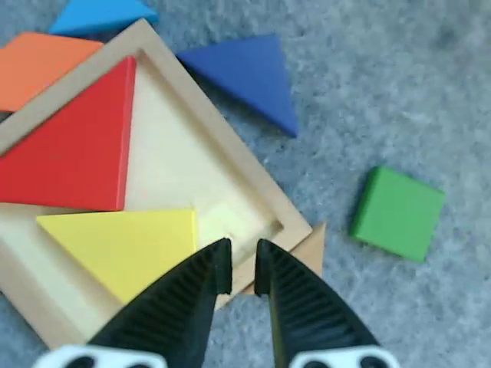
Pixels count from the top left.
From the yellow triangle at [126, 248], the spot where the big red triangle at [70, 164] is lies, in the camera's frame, 2.3 centimeters to the left, 3.6 centimeters up and 0.1 centimeters back.
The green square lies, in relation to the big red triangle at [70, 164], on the right side of it in the image.
